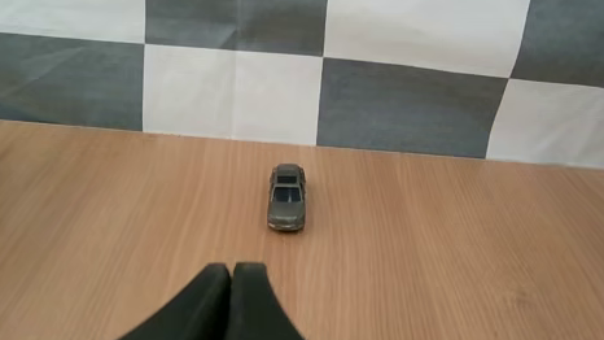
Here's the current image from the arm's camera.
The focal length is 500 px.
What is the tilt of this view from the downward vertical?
57°

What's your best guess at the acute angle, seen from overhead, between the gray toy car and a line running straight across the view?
89°

